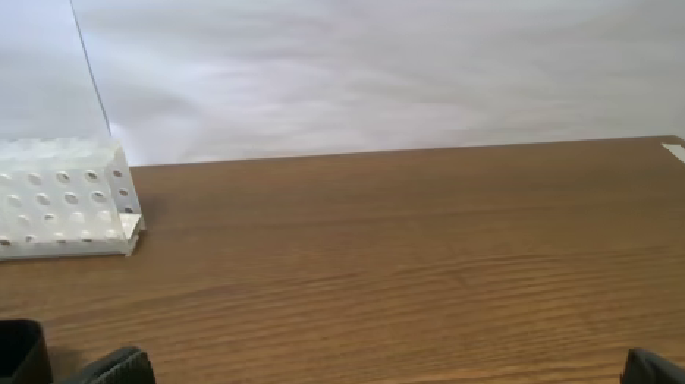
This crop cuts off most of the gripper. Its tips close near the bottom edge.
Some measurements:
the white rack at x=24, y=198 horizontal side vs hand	left
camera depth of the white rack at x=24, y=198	397 mm
